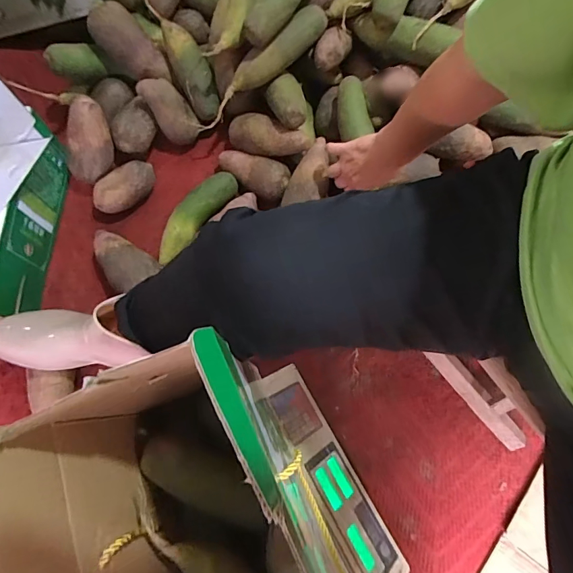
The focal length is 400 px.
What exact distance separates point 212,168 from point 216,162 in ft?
0.045

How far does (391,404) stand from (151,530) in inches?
16.50

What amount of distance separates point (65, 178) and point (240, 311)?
0.611 m

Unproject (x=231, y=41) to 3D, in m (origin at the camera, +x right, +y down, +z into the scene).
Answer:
(-0.087, -0.388, 0.629)

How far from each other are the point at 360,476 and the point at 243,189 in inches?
20.69

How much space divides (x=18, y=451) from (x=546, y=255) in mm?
388

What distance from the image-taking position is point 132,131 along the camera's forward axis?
27.49 inches

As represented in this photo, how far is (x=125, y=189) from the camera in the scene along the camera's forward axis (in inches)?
27.11

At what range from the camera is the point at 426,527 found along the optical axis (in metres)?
0.600

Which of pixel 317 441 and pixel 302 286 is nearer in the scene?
pixel 302 286

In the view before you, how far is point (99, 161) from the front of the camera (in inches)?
27.51

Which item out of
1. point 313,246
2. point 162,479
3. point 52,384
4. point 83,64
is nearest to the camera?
point 313,246

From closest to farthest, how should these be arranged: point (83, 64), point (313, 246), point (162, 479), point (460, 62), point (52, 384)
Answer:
point (313, 246) < point (460, 62) < point (162, 479) < point (52, 384) < point (83, 64)

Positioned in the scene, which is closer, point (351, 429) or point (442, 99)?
point (442, 99)

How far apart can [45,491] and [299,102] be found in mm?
620

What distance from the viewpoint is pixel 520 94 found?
12.64 inches

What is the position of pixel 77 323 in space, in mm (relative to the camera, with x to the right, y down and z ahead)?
(-299, 53, 569)

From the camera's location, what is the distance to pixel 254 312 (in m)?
0.300

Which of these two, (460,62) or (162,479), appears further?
(162,479)

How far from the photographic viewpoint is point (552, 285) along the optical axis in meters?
0.285

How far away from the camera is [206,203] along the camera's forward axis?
68.3 cm

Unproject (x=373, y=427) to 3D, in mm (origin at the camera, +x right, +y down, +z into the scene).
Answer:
(140, 225, 636)

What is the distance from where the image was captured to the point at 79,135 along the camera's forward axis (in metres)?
0.650
